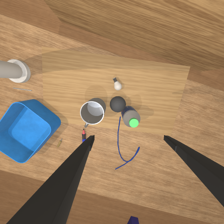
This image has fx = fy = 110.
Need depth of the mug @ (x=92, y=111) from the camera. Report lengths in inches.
19.0 inches.

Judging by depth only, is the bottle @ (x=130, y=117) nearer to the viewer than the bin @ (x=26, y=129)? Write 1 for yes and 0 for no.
1

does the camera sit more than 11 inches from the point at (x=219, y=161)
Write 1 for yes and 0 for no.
1

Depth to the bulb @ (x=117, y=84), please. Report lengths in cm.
42.7 centimeters.

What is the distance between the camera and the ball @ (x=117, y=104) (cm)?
41.0 centimeters.

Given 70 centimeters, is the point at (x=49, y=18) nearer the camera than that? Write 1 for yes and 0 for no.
0

